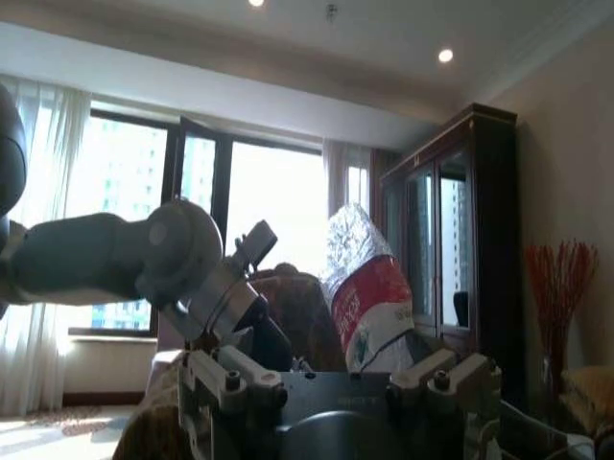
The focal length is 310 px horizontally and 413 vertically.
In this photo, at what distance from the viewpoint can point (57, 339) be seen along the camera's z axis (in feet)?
10.201

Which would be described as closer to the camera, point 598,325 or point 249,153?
point 598,325

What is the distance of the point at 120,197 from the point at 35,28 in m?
1.436

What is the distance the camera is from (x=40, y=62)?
101.14 inches

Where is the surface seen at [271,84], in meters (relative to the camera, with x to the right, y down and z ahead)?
(-0.346, -0.976, 2.697)

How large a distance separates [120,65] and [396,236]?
2.869 metres

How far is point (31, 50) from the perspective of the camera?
243.9cm

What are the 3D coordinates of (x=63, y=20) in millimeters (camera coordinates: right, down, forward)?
(-1809, -1175, 2261)

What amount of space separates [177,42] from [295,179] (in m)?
1.902

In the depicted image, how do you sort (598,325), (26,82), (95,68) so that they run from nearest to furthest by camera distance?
1. (598,325)
2. (95,68)
3. (26,82)

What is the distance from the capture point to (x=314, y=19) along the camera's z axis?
2.368 metres

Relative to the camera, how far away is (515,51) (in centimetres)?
253.0

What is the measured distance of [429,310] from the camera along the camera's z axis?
9.176 ft

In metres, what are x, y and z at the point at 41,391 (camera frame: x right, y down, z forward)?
(-2.658, 1.162, 3.044)

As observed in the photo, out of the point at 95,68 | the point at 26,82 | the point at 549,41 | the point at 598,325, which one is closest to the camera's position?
the point at 598,325

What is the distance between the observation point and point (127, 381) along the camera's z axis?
333.1cm

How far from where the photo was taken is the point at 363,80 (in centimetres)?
297.5

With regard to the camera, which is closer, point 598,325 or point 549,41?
point 598,325

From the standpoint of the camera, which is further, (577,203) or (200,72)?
(200,72)

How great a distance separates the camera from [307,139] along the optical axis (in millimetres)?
4045

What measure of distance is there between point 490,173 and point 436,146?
22.31 inches

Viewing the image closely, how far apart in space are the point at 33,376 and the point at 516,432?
13.175ft

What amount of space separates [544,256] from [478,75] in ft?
4.877
